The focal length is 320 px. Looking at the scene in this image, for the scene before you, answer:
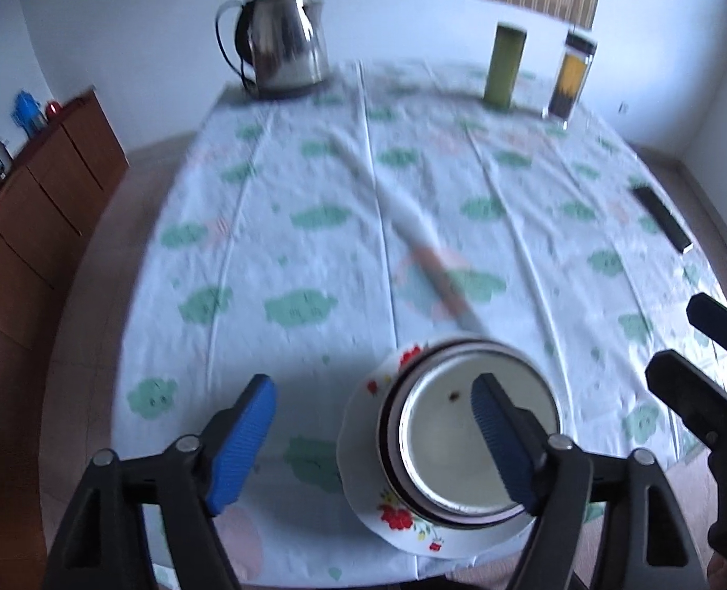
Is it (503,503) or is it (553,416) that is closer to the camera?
(503,503)

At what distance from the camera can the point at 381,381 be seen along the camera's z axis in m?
0.234

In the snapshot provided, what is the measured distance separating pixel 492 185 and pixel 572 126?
376 millimetres

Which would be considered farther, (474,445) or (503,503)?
(474,445)

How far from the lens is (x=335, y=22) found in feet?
4.226

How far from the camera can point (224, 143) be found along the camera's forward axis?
47.6 centimetres

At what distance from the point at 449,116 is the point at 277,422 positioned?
0.548 metres

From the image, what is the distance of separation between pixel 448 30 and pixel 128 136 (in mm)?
2287

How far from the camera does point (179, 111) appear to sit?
1.642 metres

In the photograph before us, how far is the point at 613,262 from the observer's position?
13.27 inches

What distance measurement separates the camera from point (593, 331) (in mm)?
289

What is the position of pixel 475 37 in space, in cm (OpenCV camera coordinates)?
(65.6, -153.9, 135.8)

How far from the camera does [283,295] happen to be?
32.2 centimetres

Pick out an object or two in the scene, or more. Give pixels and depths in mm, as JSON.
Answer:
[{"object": "table", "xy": [256, 210], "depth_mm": 385}, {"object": "flowered plate", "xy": [381, 518], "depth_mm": 184}, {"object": "metal bowl", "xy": [465, 439], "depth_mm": 198}]

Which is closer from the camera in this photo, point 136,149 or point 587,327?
point 587,327

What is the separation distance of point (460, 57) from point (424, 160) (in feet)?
5.624

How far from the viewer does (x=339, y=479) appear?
233mm

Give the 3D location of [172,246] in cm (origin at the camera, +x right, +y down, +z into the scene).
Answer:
(-24.9, -6.3, 36.1)
